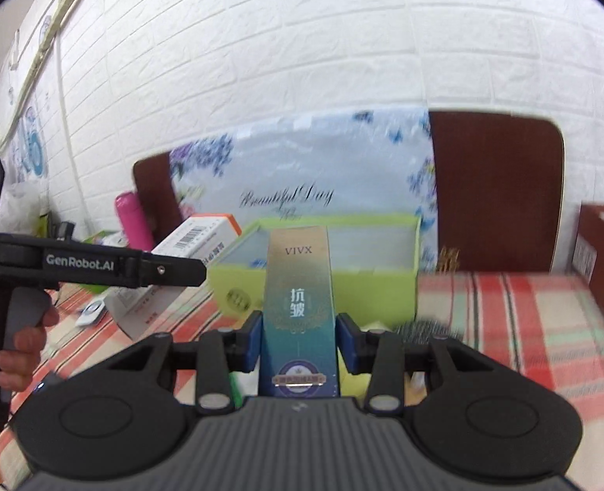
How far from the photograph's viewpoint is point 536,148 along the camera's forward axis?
289mm

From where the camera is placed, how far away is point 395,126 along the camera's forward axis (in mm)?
363

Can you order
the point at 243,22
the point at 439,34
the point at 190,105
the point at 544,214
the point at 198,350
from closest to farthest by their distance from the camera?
the point at 198,350 < the point at 439,34 < the point at 544,214 < the point at 243,22 < the point at 190,105

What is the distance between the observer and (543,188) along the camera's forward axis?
0.305 m

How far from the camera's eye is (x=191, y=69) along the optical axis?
17.90 inches

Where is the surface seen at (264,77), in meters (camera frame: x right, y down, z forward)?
(-0.061, -0.278, 0.419)

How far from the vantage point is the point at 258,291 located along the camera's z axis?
1.191 ft

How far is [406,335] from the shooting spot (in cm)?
27.7

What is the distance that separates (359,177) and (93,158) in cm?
77.3

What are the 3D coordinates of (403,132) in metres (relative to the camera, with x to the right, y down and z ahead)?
(0.140, -0.156, 0.362)

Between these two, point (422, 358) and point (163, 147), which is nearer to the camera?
point (422, 358)

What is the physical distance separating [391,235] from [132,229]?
1.806 ft

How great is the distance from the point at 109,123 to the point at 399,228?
2.428ft

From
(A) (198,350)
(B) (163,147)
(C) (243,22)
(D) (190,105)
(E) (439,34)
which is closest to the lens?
(A) (198,350)

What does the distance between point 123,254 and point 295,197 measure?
37.2cm

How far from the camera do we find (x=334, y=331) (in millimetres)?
117

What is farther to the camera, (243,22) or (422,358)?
(243,22)

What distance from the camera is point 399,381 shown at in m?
0.065

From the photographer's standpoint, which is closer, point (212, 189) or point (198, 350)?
point (198, 350)

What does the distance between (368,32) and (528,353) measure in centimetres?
46.7

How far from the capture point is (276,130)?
431mm

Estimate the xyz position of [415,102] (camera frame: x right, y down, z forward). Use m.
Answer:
(0.163, -0.204, 0.356)

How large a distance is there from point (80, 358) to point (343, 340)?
0.468m
